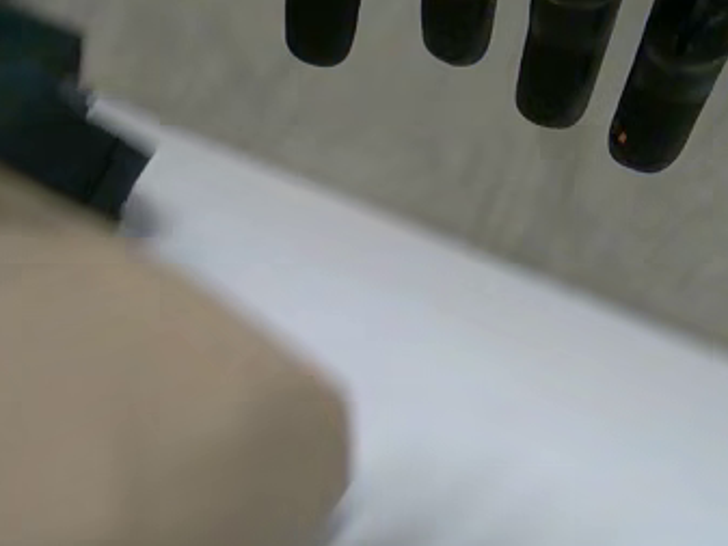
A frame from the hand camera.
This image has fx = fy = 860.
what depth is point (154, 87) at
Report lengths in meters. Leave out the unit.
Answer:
0.824
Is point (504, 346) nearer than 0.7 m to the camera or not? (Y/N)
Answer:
Y
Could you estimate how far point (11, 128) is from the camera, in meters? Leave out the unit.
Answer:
0.404
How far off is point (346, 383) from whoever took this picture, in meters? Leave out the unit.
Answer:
0.390
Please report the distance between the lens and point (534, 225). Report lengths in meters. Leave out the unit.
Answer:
0.662
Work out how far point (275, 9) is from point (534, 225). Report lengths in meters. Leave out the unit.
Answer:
0.289
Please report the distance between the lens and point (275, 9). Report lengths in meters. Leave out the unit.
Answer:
0.743
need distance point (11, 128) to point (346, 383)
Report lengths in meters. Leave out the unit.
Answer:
0.202
